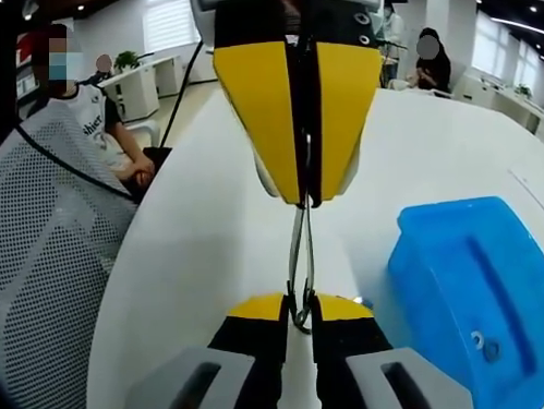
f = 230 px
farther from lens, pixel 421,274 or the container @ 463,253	container @ 463,253
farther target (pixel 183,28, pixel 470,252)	pixel 183,28
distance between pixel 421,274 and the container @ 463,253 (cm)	9.5
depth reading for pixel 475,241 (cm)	15.1
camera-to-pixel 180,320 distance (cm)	13.8
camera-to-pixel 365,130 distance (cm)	34.2
